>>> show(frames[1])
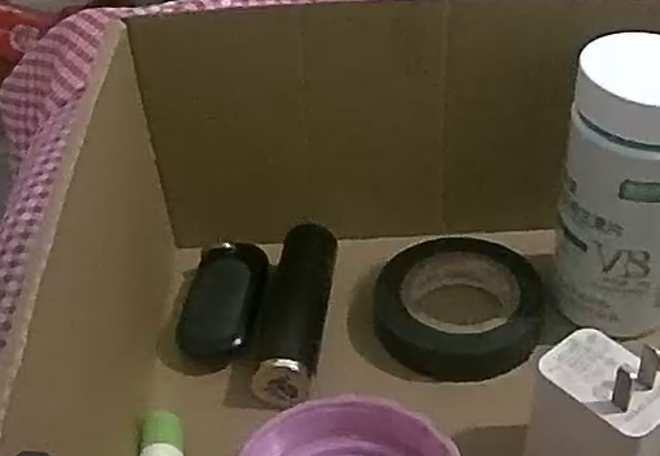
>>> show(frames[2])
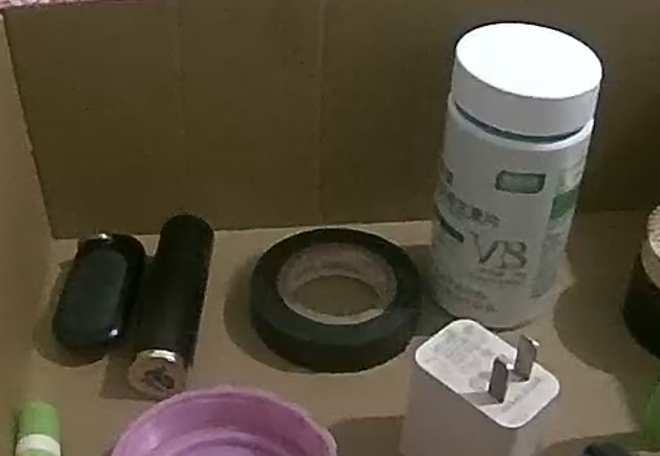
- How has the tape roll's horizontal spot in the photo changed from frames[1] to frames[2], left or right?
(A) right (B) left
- B
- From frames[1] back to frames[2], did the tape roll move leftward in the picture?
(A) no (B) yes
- B
